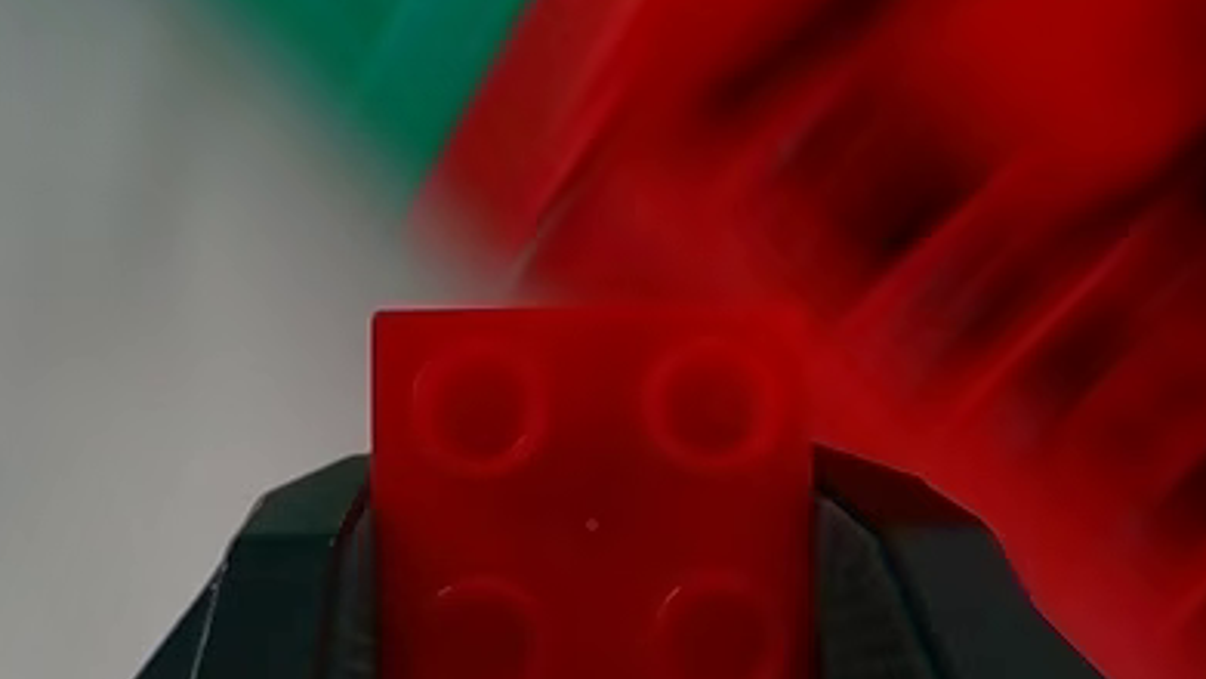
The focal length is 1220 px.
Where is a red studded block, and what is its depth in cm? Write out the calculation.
Pixel: (587, 470)
Edges: (378, 532), (807, 526)
Apparent span = √((807 - 378)² + (532 - 526)²) = 429 px
Actual span ≈ 3.0 cm
Distance from the camera = focal length · actual span / apparent span = 1220 · 3.0 / 429 = 8.5 cm
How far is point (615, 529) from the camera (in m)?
0.085
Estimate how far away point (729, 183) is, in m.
0.149
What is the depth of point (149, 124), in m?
0.194
